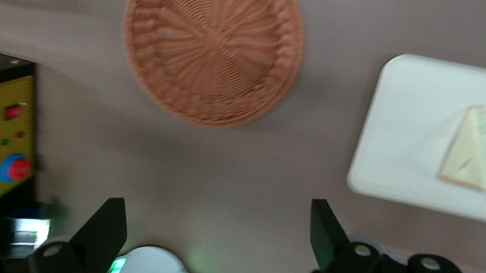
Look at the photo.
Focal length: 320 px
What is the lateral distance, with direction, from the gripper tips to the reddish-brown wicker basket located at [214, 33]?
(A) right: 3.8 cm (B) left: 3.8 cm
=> (B)
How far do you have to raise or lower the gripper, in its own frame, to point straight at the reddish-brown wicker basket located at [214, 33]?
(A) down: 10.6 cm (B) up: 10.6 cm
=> (B)
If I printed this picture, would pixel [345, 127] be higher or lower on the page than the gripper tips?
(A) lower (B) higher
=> (B)
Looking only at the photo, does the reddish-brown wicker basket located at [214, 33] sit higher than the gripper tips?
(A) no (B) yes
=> (B)
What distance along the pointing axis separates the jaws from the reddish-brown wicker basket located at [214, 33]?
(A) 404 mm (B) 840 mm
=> (A)
